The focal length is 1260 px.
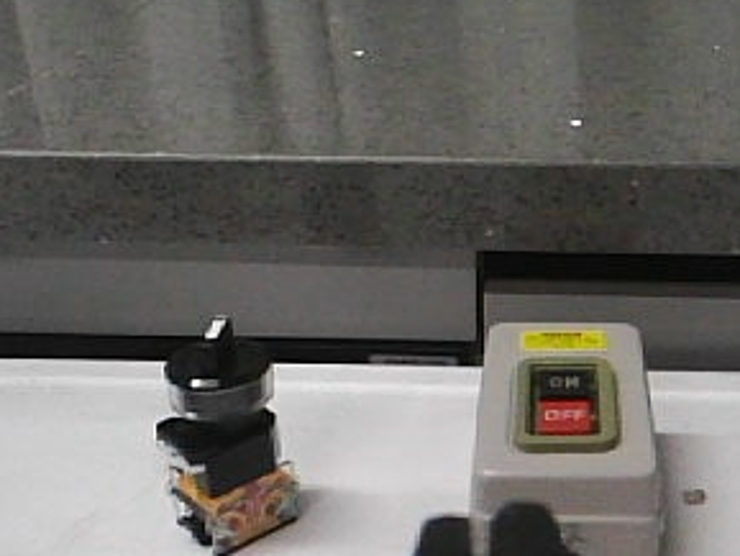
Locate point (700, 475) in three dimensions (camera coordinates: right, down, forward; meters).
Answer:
(0.121, 0.072, 0.456)

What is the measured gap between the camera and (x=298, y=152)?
1.680ft

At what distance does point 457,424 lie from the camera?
1.642ft

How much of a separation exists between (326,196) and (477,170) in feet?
0.204

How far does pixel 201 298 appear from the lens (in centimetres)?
55.4

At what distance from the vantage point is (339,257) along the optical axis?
533mm

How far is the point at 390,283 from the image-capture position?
1.768 ft

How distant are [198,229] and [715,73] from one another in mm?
258

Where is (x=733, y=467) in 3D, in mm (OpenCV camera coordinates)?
(135, 70, 460)

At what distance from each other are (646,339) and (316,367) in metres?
0.143

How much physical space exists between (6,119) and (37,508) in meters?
0.187

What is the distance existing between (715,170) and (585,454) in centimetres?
14.9

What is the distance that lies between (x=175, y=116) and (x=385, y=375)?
0.481 ft

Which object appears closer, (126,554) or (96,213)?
(126,554)

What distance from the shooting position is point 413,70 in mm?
619

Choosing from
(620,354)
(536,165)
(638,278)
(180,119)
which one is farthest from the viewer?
(180,119)

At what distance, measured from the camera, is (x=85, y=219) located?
0.530m

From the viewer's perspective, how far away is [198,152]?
517 millimetres

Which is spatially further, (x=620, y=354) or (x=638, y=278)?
(x=638, y=278)

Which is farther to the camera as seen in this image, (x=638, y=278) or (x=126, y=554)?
(x=638, y=278)

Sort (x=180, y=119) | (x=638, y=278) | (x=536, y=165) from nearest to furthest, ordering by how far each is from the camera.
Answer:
(x=536, y=165), (x=638, y=278), (x=180, y=119)

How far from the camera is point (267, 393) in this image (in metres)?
0.422

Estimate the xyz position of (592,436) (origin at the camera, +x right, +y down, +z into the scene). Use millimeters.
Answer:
(69, 50, 389)
